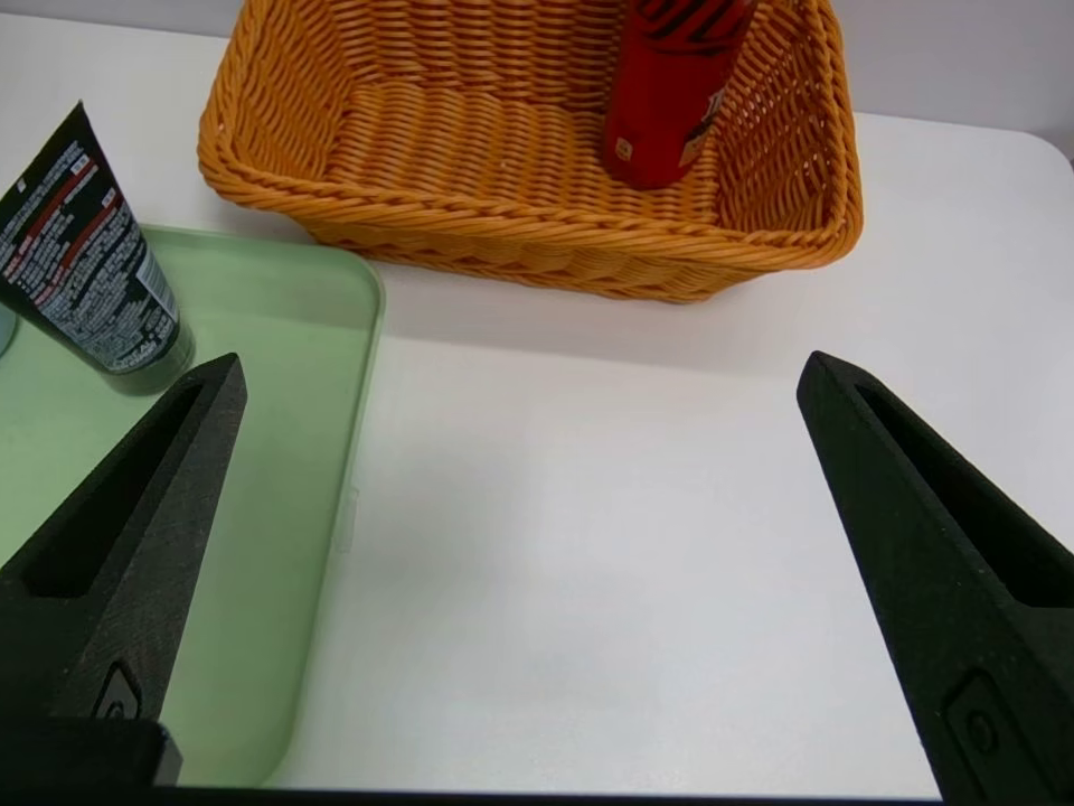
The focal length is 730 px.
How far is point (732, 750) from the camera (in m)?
0.302
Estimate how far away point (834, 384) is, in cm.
10.2
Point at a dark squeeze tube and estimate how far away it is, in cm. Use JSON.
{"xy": [81, 270], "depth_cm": 28.6}
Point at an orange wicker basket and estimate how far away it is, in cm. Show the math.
Pixel: (542, 224)
Edge pixels: (197, 151), (857, 151)
Span in the image = 857 - 197 = 660 px
True span ≈ 29.8 cm
Distance = focal length × true span / span in the image = 730 × 29.8 / 660 = 33.0 cm
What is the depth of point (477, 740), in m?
0.300
